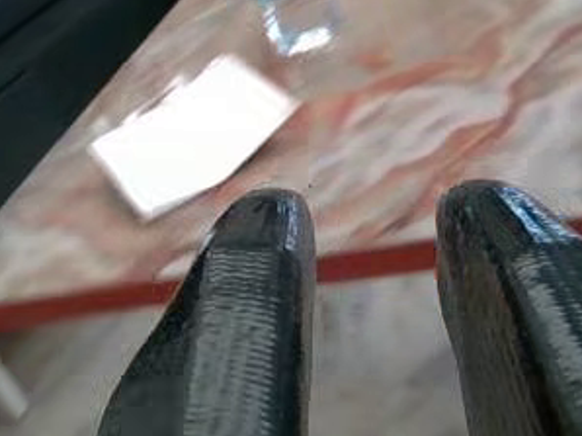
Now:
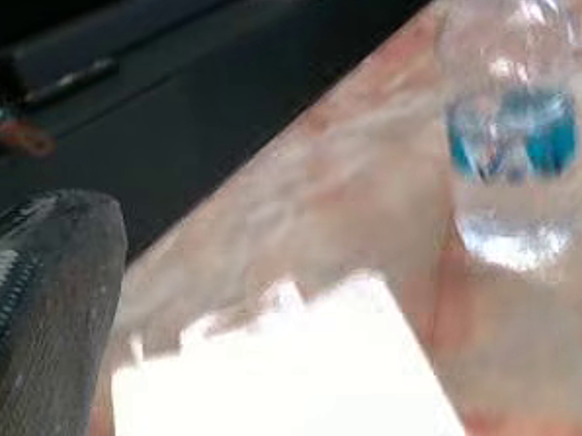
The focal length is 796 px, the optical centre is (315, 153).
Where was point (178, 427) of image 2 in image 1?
[134, 153]
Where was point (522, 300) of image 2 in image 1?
[313, 61]
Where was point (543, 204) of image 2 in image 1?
[314, 8]
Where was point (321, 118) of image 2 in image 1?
[168, 26]
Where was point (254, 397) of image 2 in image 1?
[173, 128]
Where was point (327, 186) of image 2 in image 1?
[185, 53]
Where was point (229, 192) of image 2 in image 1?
[119, 76]
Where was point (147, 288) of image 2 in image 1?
[84, 130]
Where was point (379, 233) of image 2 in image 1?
hidden
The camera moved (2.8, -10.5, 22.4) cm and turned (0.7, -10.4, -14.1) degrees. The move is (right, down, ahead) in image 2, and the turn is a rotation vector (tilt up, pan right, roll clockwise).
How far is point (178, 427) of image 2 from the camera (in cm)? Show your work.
In image 1: (134, 153)
Lens distortion: small
Corrected for the turn = (134, 153) rotated by (-0.7, 10.4, 14.1) degrees = (284, 137)
Parallax in y = 137 - 427 = -290 px
Pixels from centre = 137 - 153 = -16 px
Depth = (focal length × move down - pixels from centre × move ahead) / parallax = (796 × (-10.5) - (-16) × 22.4) / (-290) = (-8358 - (-358.4)) / (-290) = -7999.6 / (-290) = 27.6 cm
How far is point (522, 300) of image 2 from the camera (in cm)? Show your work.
In image 1: (313, 61)
Lens distortion: small
Corrected for the turn = (313, 61) rotated by (-0.7, 10.4, 14.1) degrees = (479, 89)
Parallax in y = 89 - 300 = -211 px
Pixels from centre = 89 - 153 = -64 px
Depth = (focal length × move down - pixels from centre × move ahead) / parallax = (796 × (-10.5) - (-64) × 22.4) / (-211) = (-8358 - (-1433.6)) / (-211) = -6924.4 / (-211) = 32.8 cm
